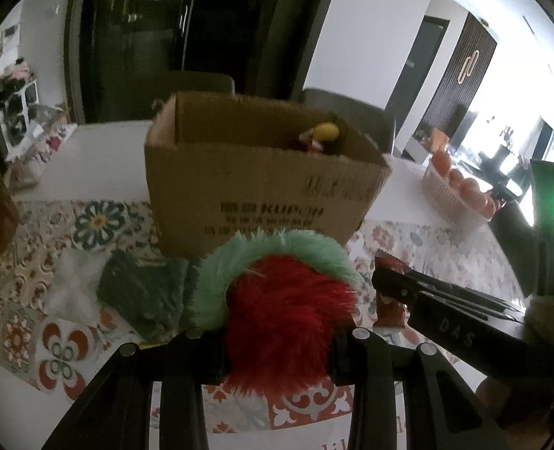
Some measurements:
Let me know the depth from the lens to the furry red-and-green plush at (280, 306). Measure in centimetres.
roughly 7.3 cm
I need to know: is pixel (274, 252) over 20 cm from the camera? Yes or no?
no
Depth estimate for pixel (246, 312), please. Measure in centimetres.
roughly 7.3 cm
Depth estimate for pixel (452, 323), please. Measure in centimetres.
roughly 6.9 cm
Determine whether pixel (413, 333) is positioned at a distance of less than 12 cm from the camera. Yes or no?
no
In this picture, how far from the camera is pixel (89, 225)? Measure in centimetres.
roughly 25.4 cm
